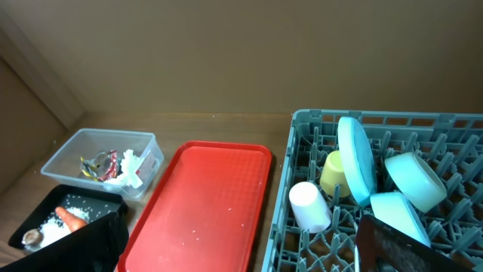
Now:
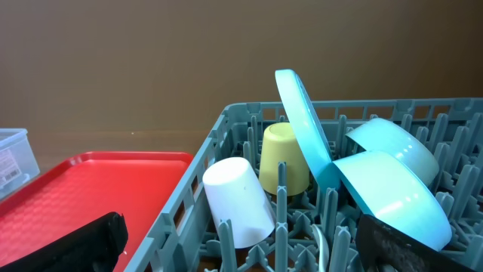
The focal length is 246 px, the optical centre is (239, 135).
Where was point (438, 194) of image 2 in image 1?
[432, 223]
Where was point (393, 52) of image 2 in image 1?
[451, 61]
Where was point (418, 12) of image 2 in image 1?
out of view
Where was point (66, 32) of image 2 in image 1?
[156, 43]
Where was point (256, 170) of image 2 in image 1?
[317, 167]
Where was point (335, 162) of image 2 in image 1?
[371, 198]
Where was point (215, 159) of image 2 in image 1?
[290, 168]
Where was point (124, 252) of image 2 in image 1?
[242, 224]
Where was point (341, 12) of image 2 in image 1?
[404, 28]
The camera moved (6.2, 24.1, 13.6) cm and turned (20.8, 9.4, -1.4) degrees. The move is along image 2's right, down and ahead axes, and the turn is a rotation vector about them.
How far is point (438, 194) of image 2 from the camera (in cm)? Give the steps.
In image 1: (432, 223)
Lens distortion: small
Corrected for the turn = (432, 223) rotated by (-20.8, -9.4, 1.4) degrees = (403, 330)
Shift in y = 330 - 194 = 136 px
Pixels from centre = 330 - 135 = 195 px
Depth = (focal length × move down - pixels from centre × move ahead) / shift = (246 × 24.1 - 195 × 13.6) / 136 = (5928.6 - 2652) / 136 = 3276.6 / 136 = 24.1 cm
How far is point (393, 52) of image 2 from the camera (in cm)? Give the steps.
In image 1: (451, 61)
Lens distortion: small
Corrected for the turn = (451, 61) rotated by (-20.8, -9.4, 1.4) degrees = (384, 160)
Shift in y = 160 - 52 = 108 px
Pixels from centre = 160 - 135 = 25 px
Depth = (focal length × move down - pixels from centre × move ahead) / shift = (246 × 24.1 - 25 × 13.6) / 108 = (5928.6 - 340) / 108 = 5588.6 / 108 = 51.7 cm
